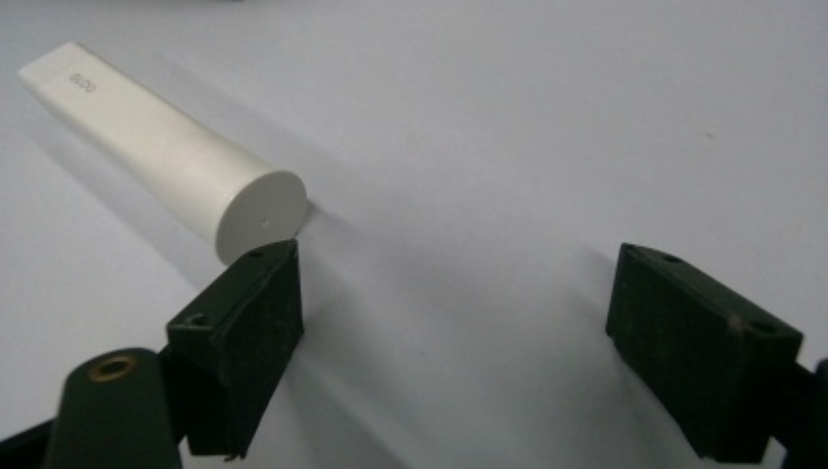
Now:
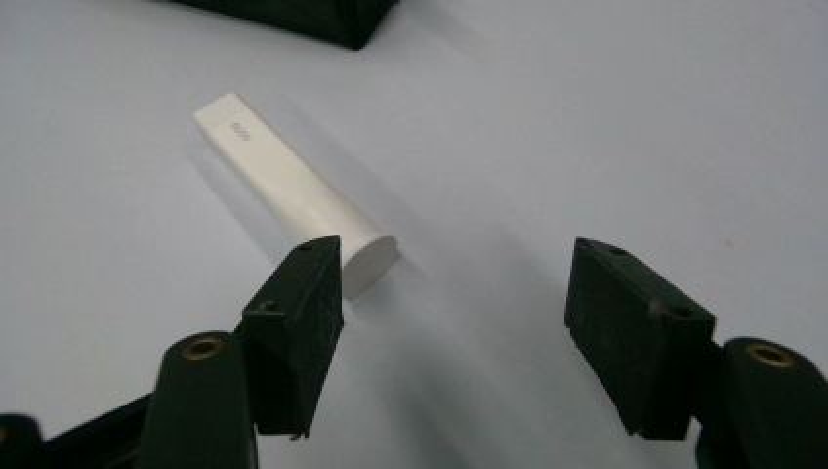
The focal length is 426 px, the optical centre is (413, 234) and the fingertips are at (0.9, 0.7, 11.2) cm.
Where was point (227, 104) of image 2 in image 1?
[64, 55]
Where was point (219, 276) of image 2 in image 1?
[77, 274]
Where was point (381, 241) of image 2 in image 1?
[274, 179]
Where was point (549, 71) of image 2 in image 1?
out of view
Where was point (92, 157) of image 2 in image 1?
out of view
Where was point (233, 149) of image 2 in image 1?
[74, 105]
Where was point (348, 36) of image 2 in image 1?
out of view
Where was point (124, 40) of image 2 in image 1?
out of view
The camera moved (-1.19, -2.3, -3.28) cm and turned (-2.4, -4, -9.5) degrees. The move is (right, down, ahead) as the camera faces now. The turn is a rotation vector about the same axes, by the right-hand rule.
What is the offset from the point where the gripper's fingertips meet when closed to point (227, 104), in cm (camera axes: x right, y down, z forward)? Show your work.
In image 1: (64, 55)
Lens distortion: small
Corrected for the turn = (64, 55) rotated by (2.4, 4, 9.5) degrees = (138, -8)
Parallax in y = -8 - 104 = -112 px
Pixels from centre = -8 - 234 = -242 px
Depth = (focal length * move down - pixels from centre * move ahead) / parallax = (426 * (-2.3) - (-242) * (-3.28)) / (-112) = (-979.8 - 793.76) / (-112) = -1773.56 / (-112) = 15.8 cm
Right of the camera = (x - centre x) * depth / focal length = (227 - 413) * 15.8 / 426 = -6.9 cm
Down from the camera = (y - centre y) * depth / focal length = (104 - 234) * 15.8 / 426 = -4.8 cm
From the fingertips = (right, down, depth) - fingertips = (-6.9, -4.8, 15.8) - (0.9, 0.7, 11.2) = (-7.8, -5.5, 4.6) cm
If I closed now, would that point be between the fingertips? no
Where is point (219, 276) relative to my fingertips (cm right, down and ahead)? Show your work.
In image 1: (77, 274)
Lens distortion: small
Corrected for the turn = (77, 274) rotated by (2.4, 4, 9.5) degrees = (122, 204)
Parallax in x = 122 - 219 = -97 px
Pixels from centre = 122 - 413 = -291 px
Depth = (focal length * move right - pixels from centre * move ahead) / parallax = (426 * (-1.19) - (-291) * (-3.28)) / (-97) = (-506.94 - 954.48) / (-97) = -1461.42 / (-97) = 15.1 cm
Right of the camera = (x - centre x) * depth / focal length = (219 - 413) * 15.1 / 426 = -6.9 cm
Down from the camera = (y - centre y) * depth / focal length = (276 - 234) * 15.1 / 426 = 1.5 cm
From the fingertips = (right, down, depth) - fingertips = (-6.9, 1.5, 15.1) - (0.9, 0.7, 11.2) = (-7.8, 0.8, 3.9) cm
If I closed now, would that point be between the fingertips? no
